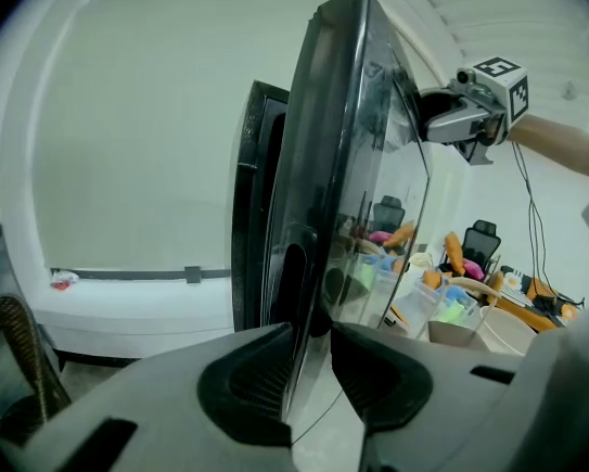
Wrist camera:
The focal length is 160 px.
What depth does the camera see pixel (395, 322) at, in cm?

~91 centimeters

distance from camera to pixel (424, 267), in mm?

~1540 millimeters

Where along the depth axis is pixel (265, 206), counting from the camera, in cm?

~21 centimeters

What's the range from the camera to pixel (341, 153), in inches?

~3 inches

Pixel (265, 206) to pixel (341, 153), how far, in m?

~0.15 meters

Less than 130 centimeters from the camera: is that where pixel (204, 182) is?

yes

